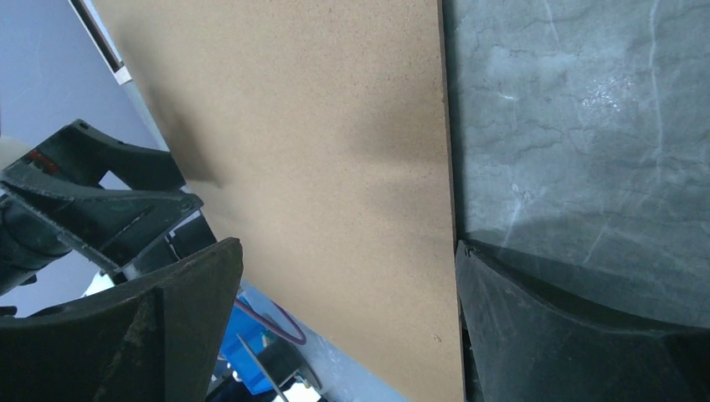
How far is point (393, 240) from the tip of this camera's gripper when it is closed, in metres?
0.032

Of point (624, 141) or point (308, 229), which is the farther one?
point (308, 229)

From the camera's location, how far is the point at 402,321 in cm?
21.2

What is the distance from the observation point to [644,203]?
8.8 cm

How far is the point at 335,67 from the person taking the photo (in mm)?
138

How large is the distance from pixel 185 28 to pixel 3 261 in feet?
0.811

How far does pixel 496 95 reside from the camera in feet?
0.334

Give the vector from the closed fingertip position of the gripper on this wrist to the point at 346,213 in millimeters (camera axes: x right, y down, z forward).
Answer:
(-2, -11, 41)

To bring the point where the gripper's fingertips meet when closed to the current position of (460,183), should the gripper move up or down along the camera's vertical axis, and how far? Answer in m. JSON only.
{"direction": "up", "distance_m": 0.024}

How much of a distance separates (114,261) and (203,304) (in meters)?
0.220

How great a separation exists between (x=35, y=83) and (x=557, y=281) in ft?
2.613

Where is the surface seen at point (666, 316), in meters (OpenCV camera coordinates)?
(0.084, 0.032, 0.099)

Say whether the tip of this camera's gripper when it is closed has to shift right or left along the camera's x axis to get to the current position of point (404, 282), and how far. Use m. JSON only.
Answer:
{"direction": "right", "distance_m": 0.028}

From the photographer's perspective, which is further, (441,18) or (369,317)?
(369,317)

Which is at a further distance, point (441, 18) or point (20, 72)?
point (20, 72)

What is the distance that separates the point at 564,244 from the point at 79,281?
83.5 centimetres

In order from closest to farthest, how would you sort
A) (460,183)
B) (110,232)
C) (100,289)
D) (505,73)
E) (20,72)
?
1. (505,73)
2. (460,183)
3. (110,232)
4. (100,289)
5. (20,72)

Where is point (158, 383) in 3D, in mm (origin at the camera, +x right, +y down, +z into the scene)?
(-49, 45, 87)

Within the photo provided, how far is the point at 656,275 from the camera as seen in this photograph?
3.73 inches

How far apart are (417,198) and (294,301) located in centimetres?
23.9

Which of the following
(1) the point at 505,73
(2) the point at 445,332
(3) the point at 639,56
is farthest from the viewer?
(2) the point at 445,332

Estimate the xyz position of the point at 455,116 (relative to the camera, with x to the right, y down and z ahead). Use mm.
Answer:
(30, -27, 117)

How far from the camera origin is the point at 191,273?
103mm

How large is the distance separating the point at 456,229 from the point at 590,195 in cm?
5.5

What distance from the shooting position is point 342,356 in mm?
419

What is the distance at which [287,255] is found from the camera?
290 millimetres

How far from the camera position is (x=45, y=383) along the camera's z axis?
58mm
